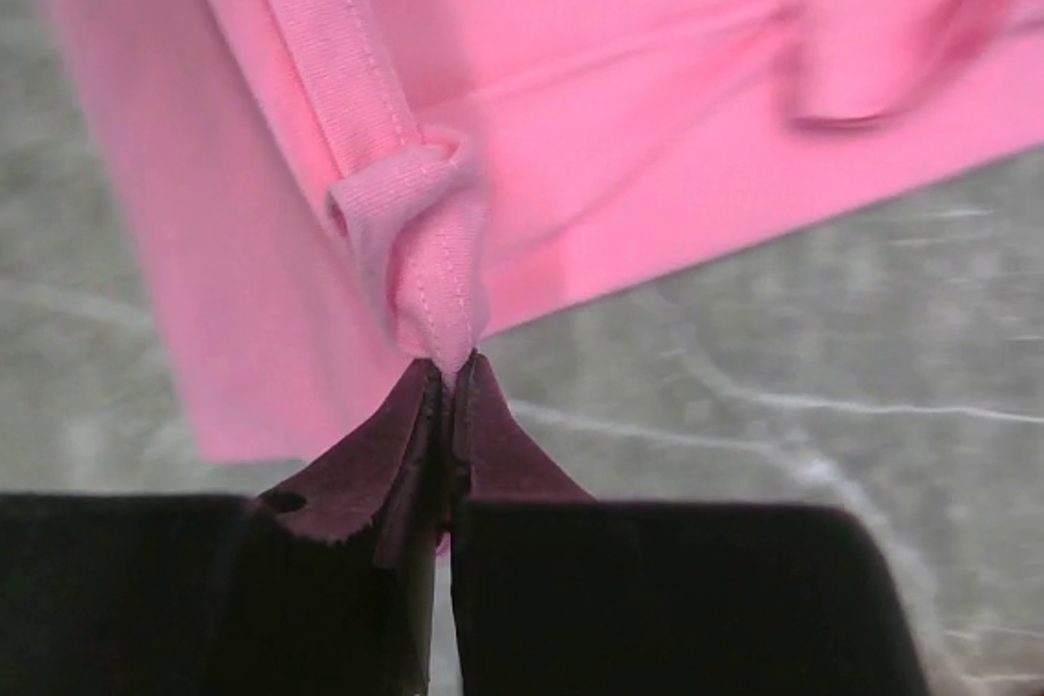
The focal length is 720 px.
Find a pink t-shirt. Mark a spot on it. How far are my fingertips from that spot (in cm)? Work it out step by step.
Where the fingertips would meet: at (452, 369), depth ~ 14.9 cm
Pink t-shirt: at (339, 92), depth ~ 14.5 cm
Ahead = object depth - fingertip depth = 14.5 - 14.9 = -0.4 cm
Right of the fingertips ~ -2.3 cm
Down from the fingertips ~ -5.6 cm
Total distance = sqrt(ahead**2 + right**2 + down**2) = sqrt((-0.4)**2 + (-2.3)**2 + (-5.6)**2) = 6.1 cm
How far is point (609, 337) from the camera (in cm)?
25.0
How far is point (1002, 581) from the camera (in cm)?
29.2
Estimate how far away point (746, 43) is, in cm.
22.6
